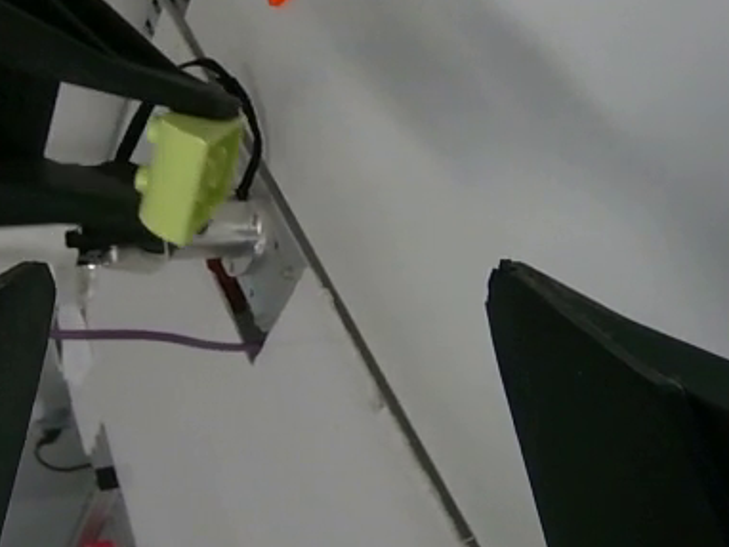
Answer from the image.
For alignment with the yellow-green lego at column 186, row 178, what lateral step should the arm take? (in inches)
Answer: left 0.9
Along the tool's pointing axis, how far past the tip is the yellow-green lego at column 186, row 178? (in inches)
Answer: 2.0
